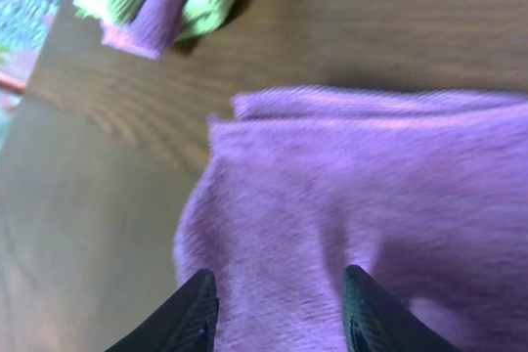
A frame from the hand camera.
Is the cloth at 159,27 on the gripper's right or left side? left
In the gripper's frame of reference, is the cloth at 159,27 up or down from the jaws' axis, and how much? up by 73 millimetres
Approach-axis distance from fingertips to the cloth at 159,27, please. 179 millimetres
